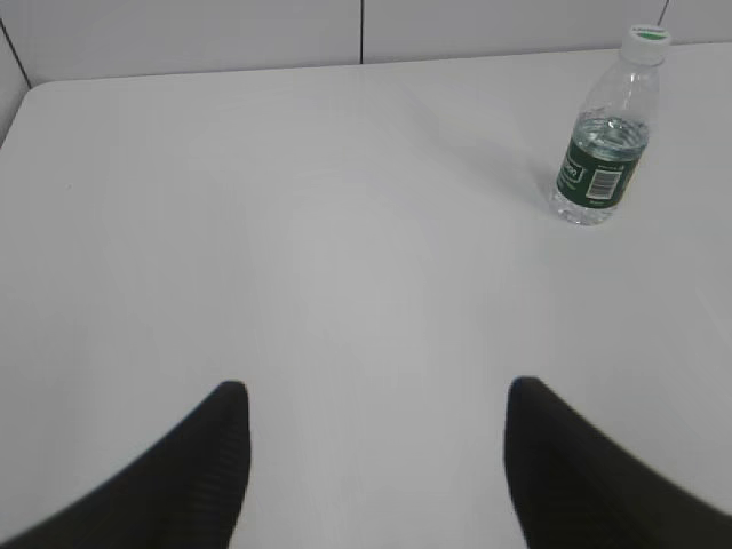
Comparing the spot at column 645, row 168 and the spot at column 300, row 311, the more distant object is the spot at column 645, row 168.
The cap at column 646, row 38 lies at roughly 0.439 metres from the camera.
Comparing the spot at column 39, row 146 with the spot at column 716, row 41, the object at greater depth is the spot at column 716, row 41.
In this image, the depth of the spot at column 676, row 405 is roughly 0.396 metres.
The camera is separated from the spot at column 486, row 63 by 0.716 metres.
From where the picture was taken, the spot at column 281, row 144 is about 0.591 metres away.
